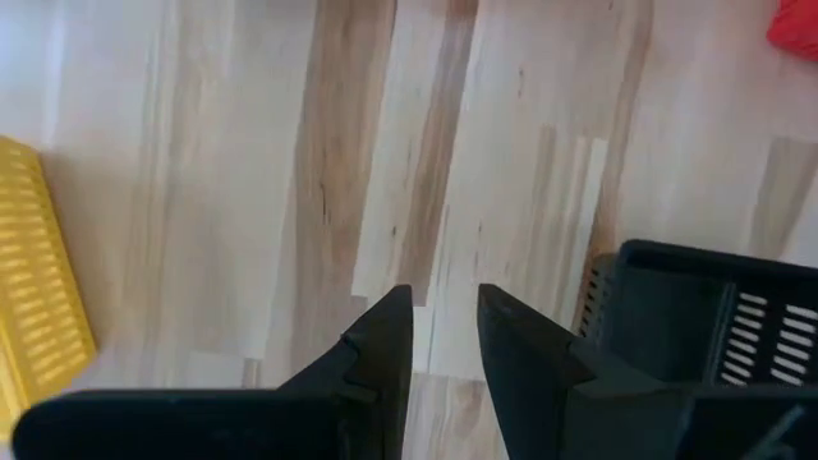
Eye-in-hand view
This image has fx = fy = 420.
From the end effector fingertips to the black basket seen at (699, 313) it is two hundred twelve millimetres.
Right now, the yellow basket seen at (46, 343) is two hundred sixteen millimetres from the gripper tips.
